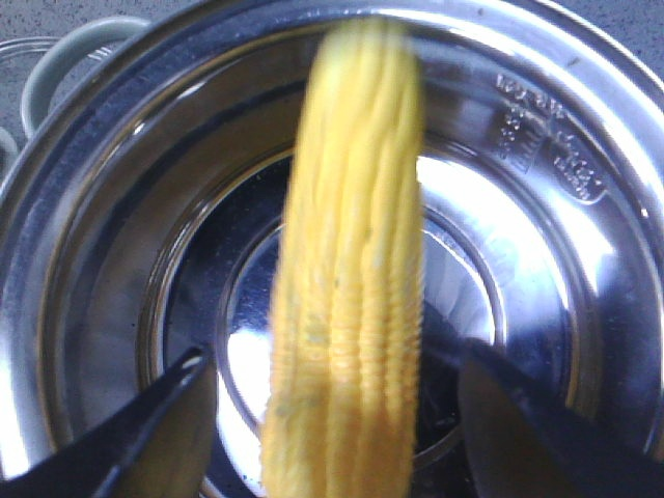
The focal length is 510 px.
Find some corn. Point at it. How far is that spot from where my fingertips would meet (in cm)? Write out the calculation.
Where the fingertips would meet: pixel (338, 376), depth ~ 11.7 cm
Corn: pixel (337, 431), depth ~ 12.7 cm
Ahead = object depth - fingertip depth = 12.7 - 11.7 = 1.0 cm
Right of the fingertips ~ 0.0 cm
Down from the fingertips ~ 1.6 cm
Straight-line distance = sqrt(ahead**2 + right**2 + down**2) = sqrt(1.0**2 + 0.0**2 + 1.6**2) = 1.9 cm
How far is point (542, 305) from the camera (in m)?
0.203
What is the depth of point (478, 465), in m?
0.102
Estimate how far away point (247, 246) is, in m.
0.235
